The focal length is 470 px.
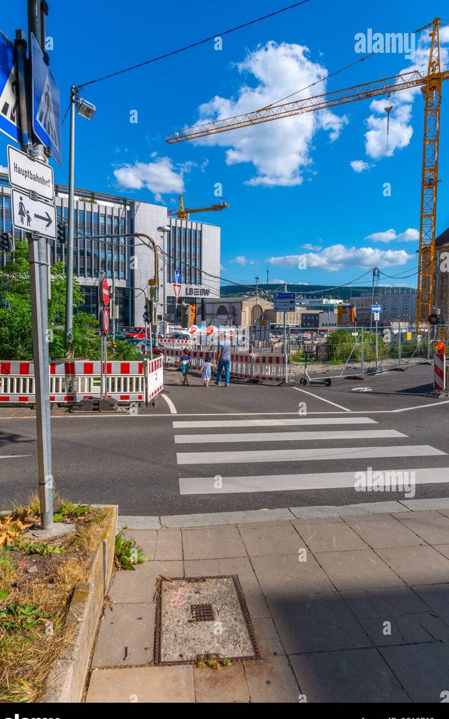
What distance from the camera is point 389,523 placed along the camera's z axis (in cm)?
490

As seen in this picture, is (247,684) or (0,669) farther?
(247,684)

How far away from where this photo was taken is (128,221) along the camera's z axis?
79.8 meters

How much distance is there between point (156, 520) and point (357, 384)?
41.9 ft

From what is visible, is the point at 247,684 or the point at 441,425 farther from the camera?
the point at 441,425

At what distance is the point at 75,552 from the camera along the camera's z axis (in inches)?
130

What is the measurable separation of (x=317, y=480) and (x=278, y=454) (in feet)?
4.29

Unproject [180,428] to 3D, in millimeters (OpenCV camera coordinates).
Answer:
(-893, 1401, 9378)

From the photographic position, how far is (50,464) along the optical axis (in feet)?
11.9

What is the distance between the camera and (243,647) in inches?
117

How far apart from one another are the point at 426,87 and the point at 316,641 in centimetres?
6520

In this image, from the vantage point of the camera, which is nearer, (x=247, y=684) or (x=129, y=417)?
(x=247, y=684)

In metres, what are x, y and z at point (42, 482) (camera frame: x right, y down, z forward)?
(-1.42, 0.96, 3.60)

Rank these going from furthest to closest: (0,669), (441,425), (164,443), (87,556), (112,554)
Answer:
(441,425) > (164,443) > (112,554) > (87,556) > (0,669)

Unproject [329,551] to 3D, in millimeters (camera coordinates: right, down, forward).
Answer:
(956, 1756, 4243)

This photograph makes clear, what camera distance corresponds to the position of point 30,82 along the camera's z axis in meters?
3.46

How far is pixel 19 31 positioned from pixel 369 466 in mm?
6447

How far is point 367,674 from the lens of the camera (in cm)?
274

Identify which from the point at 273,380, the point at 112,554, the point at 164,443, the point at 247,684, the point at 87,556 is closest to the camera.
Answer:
the point at 247,684

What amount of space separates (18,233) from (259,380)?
6773 centimetres

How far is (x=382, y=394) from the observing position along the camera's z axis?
14.2 m

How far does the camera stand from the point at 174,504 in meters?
5.45

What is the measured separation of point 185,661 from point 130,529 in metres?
2.00
